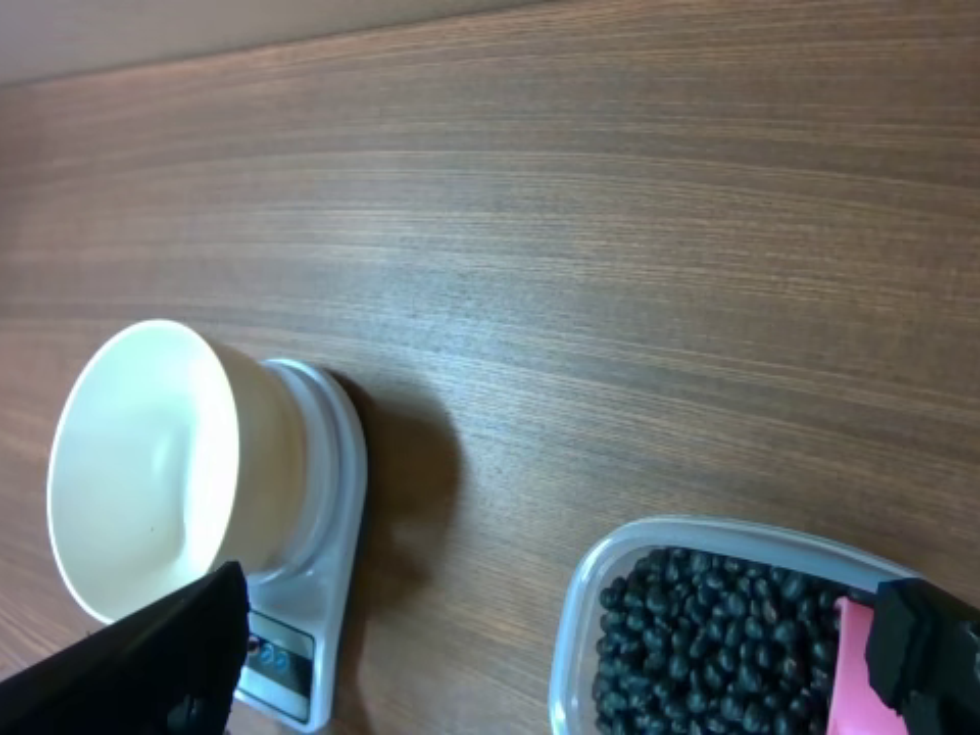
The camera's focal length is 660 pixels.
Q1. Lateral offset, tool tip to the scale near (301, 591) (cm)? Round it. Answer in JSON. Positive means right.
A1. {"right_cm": -16}

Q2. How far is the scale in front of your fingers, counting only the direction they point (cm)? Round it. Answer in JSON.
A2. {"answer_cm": 23}

